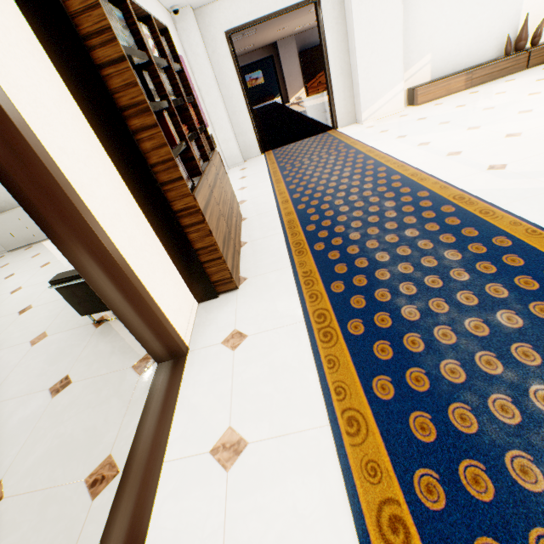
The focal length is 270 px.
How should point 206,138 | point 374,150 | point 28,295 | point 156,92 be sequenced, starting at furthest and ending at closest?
point 374,150 → point 28,295 → point 206,138 → point 156,92

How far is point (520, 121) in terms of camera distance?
3.82 metres

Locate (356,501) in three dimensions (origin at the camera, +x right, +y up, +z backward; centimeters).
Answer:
(35, -94, -111)

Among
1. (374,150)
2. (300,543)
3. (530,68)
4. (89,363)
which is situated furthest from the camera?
(530,68)

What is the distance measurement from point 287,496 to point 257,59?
64.7 feet

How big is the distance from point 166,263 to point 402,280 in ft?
6.05

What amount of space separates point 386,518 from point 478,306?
1.27 m

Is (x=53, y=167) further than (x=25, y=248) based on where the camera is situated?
No

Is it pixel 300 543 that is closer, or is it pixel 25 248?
pixel 300 543

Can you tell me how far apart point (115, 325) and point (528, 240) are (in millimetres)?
3573

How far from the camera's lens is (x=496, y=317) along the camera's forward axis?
1579mm

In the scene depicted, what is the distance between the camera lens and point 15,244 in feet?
20.9

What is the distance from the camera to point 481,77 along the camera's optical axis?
6113mm

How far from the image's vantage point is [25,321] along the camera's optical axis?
131 inches

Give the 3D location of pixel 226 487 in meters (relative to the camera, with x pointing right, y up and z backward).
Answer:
(-0.22, -1.03, -1.30)

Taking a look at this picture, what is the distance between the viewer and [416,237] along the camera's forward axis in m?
2.39

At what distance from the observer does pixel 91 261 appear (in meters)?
1.56

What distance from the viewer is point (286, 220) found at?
3441 millimetres

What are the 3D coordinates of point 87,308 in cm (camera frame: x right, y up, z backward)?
(-176, -34, -259)

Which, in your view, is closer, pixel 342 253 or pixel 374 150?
pixel 342 253

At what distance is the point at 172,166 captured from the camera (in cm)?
190

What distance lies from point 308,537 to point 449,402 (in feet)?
2.81

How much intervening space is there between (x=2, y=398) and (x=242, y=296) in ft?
7.20
